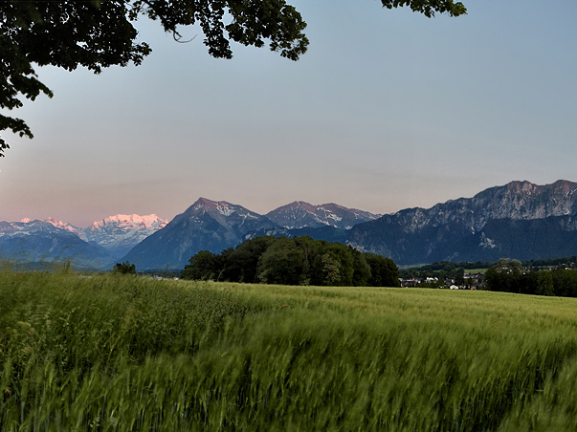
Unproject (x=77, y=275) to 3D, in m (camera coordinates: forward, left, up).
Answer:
(9.05, 4.12, -1.17)

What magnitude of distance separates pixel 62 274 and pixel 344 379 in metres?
6.65

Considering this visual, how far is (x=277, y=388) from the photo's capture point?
11.9ft

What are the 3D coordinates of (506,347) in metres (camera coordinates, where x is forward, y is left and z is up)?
(5.22, -2.31, -1.42)

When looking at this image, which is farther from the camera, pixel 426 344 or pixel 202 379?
pixel 426 344

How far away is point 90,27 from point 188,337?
686cm

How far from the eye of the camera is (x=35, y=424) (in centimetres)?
262

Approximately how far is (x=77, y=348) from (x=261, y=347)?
1.73m

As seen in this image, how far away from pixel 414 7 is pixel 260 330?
20.8 ft

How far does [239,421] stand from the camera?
3121 millimetres

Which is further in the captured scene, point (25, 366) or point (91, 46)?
point (91, 46)

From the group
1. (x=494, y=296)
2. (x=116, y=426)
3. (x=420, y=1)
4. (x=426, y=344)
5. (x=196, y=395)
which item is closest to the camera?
(x=116, y=426)

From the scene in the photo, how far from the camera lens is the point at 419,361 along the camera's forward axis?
448 centimetres

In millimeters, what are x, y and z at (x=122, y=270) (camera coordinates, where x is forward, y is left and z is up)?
(11768, 4222, -1374)

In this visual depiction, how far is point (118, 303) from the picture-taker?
6.52m

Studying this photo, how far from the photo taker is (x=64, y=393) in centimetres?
315

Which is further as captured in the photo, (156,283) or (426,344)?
(156,283)

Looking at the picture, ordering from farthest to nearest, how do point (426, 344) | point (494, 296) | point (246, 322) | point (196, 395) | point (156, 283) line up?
1. point (494, 296)
2. point (156, 283)
3. point (246, 322)
4. point (426, 344)
5. point (196, 395)

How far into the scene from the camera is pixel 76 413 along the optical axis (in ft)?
9.09

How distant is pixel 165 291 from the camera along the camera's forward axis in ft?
31.2

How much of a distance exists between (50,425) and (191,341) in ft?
9.67

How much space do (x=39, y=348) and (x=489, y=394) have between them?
3848mm

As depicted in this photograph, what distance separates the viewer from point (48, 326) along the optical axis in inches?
159
